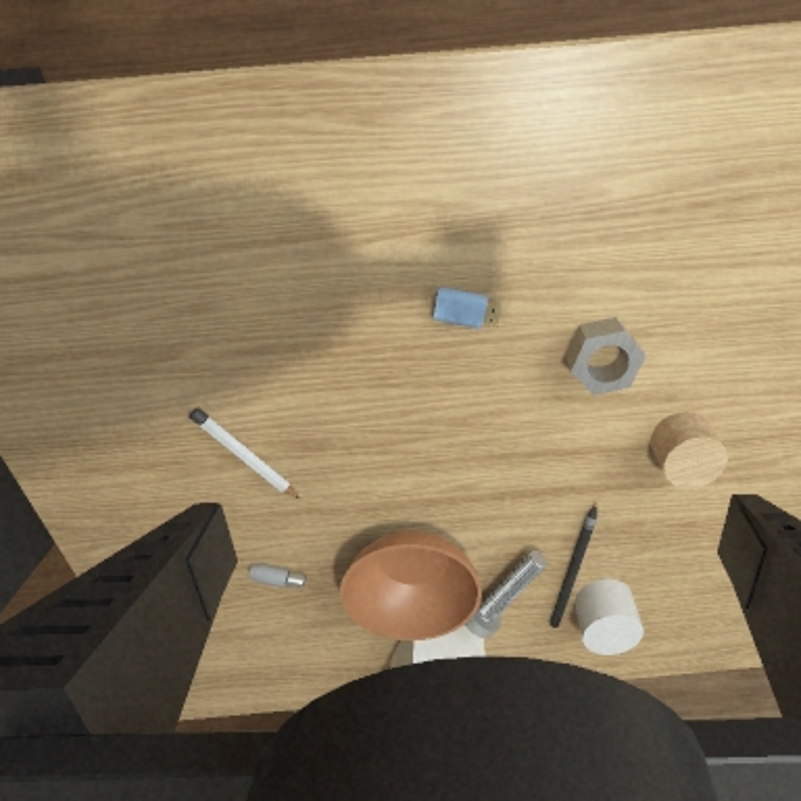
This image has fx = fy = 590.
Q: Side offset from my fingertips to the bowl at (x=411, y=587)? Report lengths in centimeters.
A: left 5.2 centimeters
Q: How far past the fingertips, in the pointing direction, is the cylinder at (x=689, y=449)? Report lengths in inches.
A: 8.2 inches
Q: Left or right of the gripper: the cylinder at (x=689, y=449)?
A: right
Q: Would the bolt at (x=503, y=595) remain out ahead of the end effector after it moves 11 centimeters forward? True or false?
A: true
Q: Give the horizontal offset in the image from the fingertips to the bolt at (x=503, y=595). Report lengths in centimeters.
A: right 1.8 centimeters
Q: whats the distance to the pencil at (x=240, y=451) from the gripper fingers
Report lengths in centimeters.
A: 30.1 centimeters
